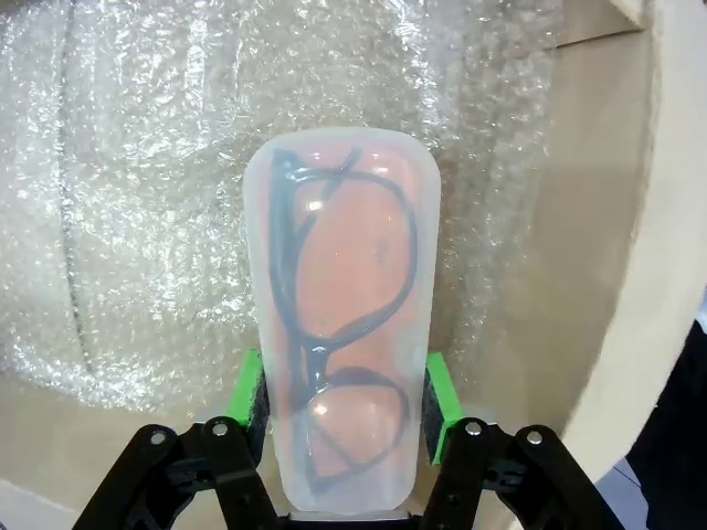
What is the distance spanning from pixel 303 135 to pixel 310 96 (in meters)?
0.07

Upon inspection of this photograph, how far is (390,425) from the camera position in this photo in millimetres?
133

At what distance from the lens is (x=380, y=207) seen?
11.6 centimetres

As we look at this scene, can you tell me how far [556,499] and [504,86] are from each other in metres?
0.15

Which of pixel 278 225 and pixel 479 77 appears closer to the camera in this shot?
pixel 278 225

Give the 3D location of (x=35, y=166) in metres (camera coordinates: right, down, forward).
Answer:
(-0.179, -0.060, 0.168)

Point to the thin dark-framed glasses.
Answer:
(336, 276)

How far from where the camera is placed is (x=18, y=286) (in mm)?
192

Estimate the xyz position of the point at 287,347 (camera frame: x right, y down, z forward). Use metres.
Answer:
(-0.021, 0.024, 0.125)

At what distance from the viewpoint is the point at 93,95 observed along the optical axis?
6.23 inches

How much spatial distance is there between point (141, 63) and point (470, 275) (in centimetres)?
18.9

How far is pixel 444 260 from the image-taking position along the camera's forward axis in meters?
0.18

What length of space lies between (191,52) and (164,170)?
0.06 m

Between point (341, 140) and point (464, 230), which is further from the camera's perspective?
point (464, 230)

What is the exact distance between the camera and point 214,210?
184 mm

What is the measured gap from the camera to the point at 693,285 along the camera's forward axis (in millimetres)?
116

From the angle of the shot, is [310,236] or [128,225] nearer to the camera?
[310,236]

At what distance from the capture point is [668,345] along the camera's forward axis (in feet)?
0.41
